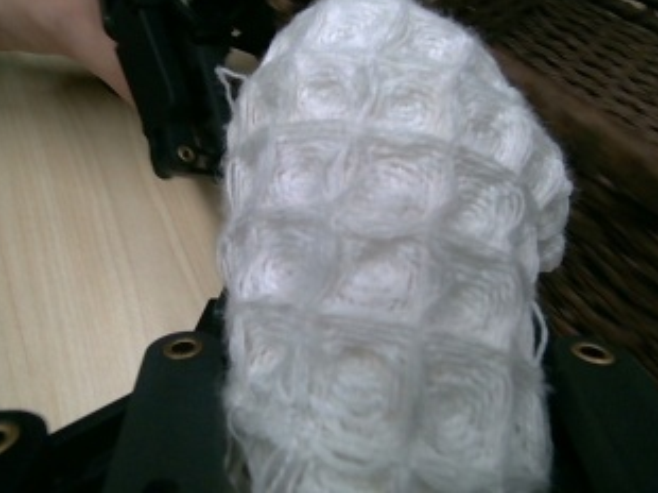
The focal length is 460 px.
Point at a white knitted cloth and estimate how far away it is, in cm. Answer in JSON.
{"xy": [400, 185], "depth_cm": 6.5}
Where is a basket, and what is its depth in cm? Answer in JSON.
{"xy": [631, 58], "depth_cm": 27.6}
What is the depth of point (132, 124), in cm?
24.4
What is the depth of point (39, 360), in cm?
17.9
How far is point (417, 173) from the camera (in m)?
0.066
